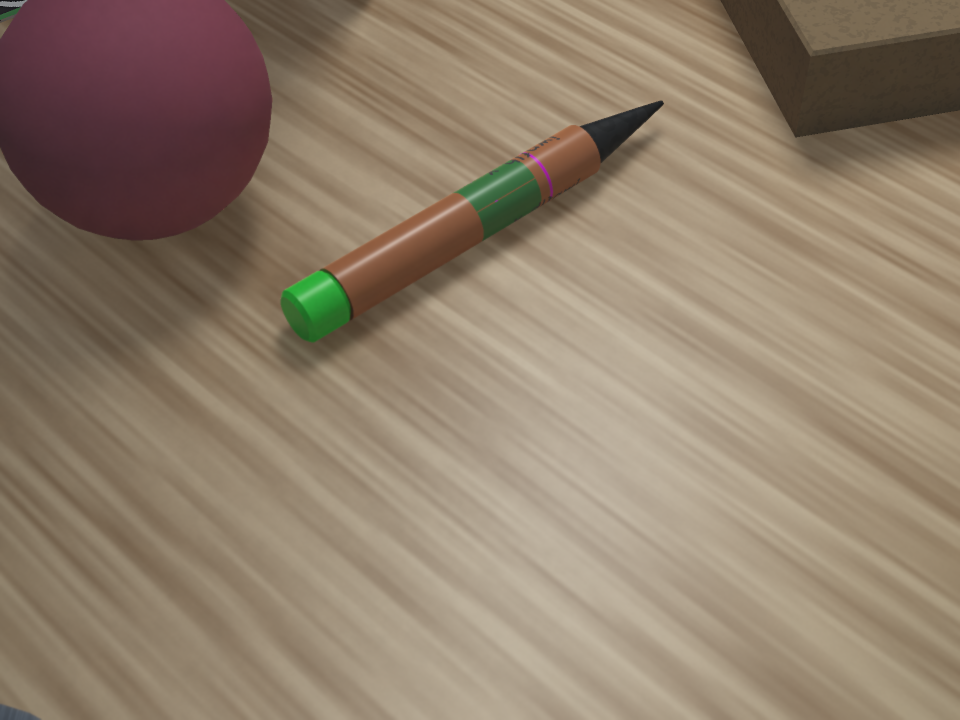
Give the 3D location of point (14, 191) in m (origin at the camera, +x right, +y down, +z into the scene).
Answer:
(-0.105, -0.038, 0.314)

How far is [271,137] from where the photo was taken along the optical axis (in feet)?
1.060

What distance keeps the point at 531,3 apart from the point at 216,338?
13.0 cm

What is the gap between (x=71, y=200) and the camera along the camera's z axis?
27.2cm

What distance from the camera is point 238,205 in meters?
0.309

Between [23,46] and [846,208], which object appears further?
[846,208]

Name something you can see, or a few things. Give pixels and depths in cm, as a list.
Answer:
- ball (133, 111): 26.1 cm

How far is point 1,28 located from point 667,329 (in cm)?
19.2

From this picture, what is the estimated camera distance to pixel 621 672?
0.763 ft

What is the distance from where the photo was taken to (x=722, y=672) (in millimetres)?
232

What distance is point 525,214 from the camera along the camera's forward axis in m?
0.299

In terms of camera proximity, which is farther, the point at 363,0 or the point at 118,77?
the point at 363,0

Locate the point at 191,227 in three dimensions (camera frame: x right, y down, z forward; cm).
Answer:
(-6.0, -2.8, 29.0)

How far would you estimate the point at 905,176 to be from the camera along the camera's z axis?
309 mm

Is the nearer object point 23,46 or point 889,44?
point 23,46

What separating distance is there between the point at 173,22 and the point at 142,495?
0.090 metres

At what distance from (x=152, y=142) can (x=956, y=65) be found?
177 millimetres

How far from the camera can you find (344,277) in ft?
0.909
